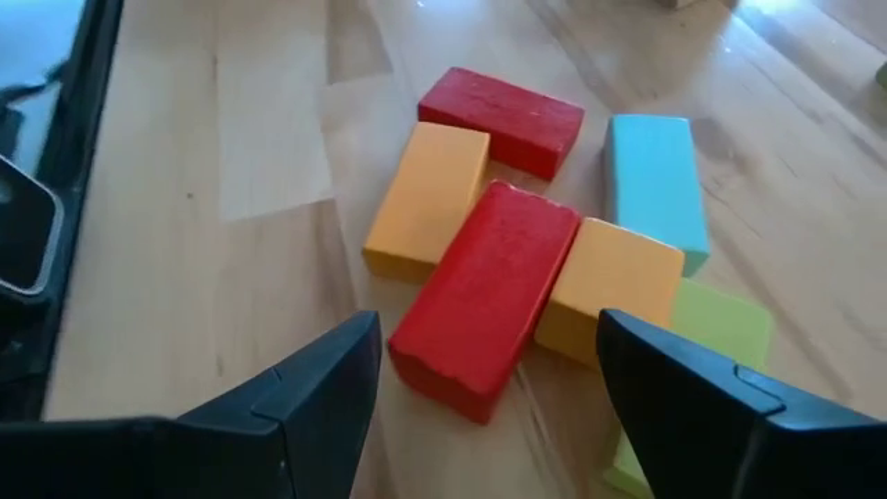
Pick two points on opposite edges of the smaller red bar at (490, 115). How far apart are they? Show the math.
Physical size: about 6.0 cm
Opposite edges: (430, 91), (571, 147)
Apparent size = sqrt((571 - 430)^2 + (147 - 91)^2) = 152 px
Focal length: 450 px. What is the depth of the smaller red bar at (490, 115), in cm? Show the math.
Depth = focal length * physical size / apparent size = 450 * 6.0 / 152 = 17.8 cm
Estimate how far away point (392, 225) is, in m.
0.146
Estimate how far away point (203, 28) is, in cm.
24.0
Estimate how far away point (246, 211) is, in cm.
17.1
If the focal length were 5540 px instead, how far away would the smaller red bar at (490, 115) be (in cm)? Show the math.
Depth = focal length * physical size / apparent size = 5540 * 6.0 / 152 = 218.7 cm
